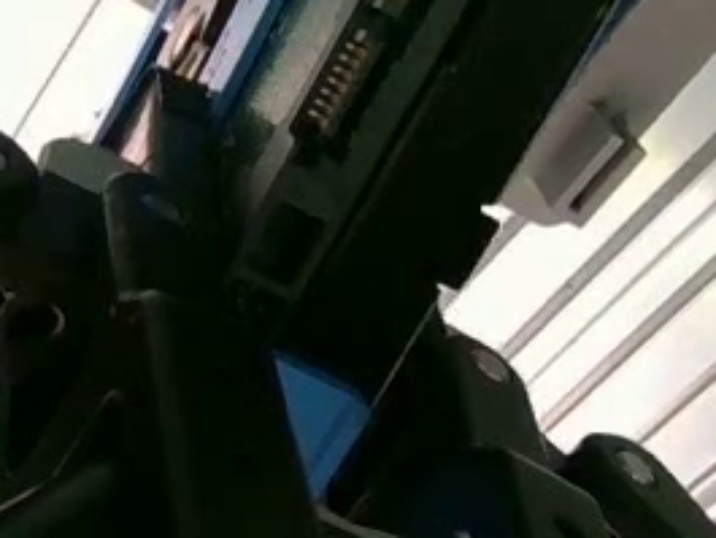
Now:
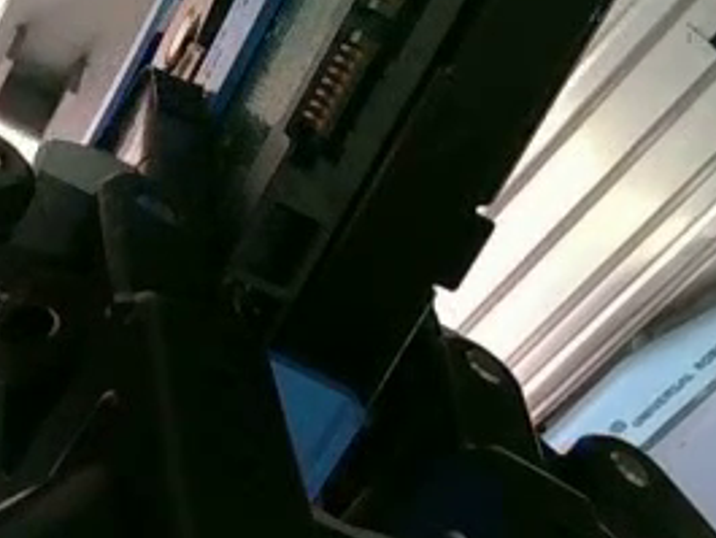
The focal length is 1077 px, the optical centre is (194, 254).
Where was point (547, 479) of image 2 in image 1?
on the gripper
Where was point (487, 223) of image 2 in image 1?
moved
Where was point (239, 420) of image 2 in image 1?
on the gripper
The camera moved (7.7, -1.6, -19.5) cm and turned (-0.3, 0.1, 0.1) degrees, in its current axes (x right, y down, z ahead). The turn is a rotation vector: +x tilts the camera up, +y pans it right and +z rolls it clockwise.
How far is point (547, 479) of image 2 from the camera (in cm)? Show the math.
Same point in image 1: it moves with the camera, so can't triangulate
Depth ~ 10.0 cm
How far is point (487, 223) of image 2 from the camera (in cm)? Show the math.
Same point in image 1: it moved, so can't triangulate
Depth ~ 11.6 cm
